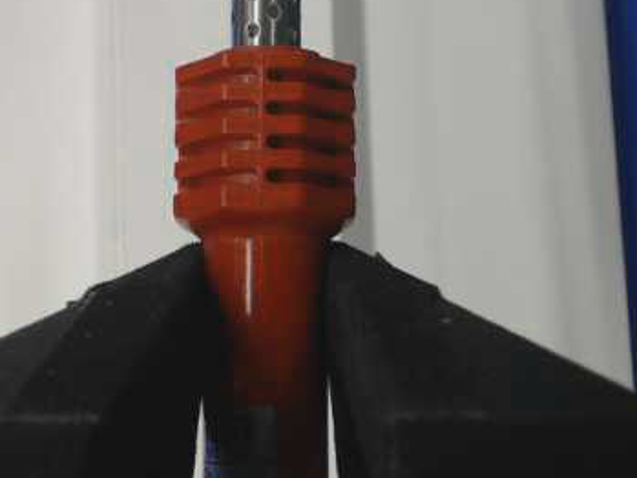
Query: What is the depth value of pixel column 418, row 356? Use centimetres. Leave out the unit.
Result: 9.8
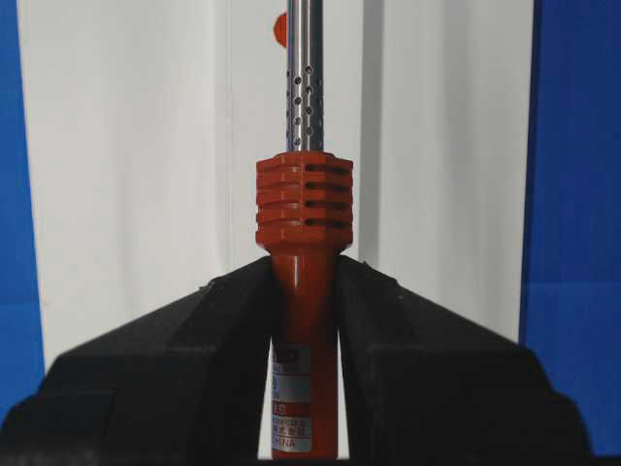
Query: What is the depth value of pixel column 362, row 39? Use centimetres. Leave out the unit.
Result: 26.9
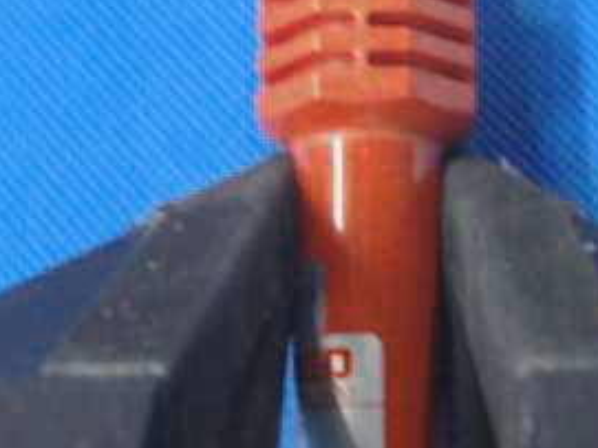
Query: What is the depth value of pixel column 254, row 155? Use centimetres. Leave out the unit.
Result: 15.8
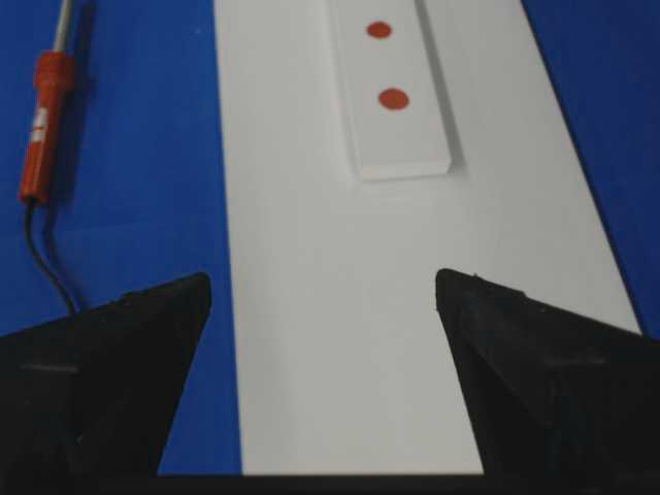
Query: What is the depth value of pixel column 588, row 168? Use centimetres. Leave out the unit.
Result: 41.1
